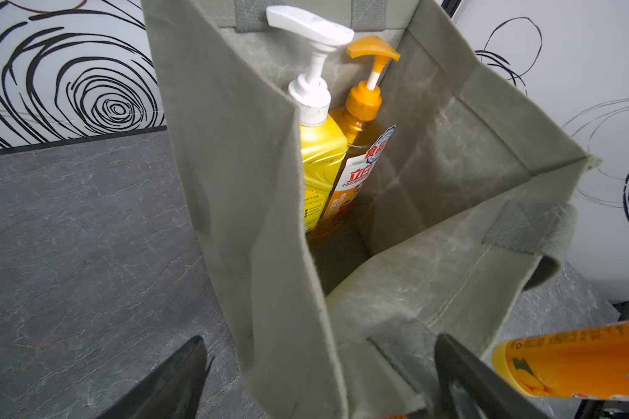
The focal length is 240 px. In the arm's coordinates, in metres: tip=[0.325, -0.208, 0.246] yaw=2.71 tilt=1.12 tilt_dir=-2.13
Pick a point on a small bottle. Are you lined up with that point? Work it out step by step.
Small bottle: pixel (584, 365)
Where the gripper would land if it went straight down: (268, 378)
Gap right in the picture ~ 0.275 m
Gap up in the picture ~ 0.005 m
Picture right, in the arm's axes = (cos(yaw), sin(yaw)) = (cos(2.71), sin(2.71)) = (-0.908, 0.418)
Picture up, in the arm's axes = (-sin(yaw), cos(yaw)) = (-0.418, -0.908)
Move = gap right * picture right + gap up * picture up = 0.275 * (-0.908, 0.418) + 0.005 * (-0.418, -0.908) = (-0.252, 0.110) m
New position = tip + move = (0.325, -0.208) + (-0.252, 0.110) = (0.073, -0.098) m
Length of the move = sqrt((-0.252)**2 + 0.110**2) = 0.275 m
Lined up (within 0.02 m)? 0.275 >= 0.02, so no
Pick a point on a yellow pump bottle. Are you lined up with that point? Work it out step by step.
Yellow pump bottle: pixel (322, 138)
Where the gripper would land if it went straight down: (268, 378)
Gap right in the picture ~ 0.009 m
Gap up in the picture ~ 0.148 m
Picture right, in the arm's axes = (cos(yaw), sin(yaw)) = (cos(2.71), sin(2.71)) = (-0.908, 0.418)
Picture up, in the arm's axes = (-sin(yaw), cos(yaw)) = (-0.418, -0.908)
Move = gap right * picture right + gap up * picture up = 0.009 * (-0.908, 0.418) + 0.148 * (-0.418, -0.908) = (-0.070, -0.131) m
New position = tip + move = (0.325, -0.208) + (-0.070, -0.131) = (0.255, -0.339) m
Length of the move = sqrt((-0.070)**2 + (-0.131)**2) = 0.149 m
Lined up (within 0.02 m)? 0.149 >= 0.02, so no
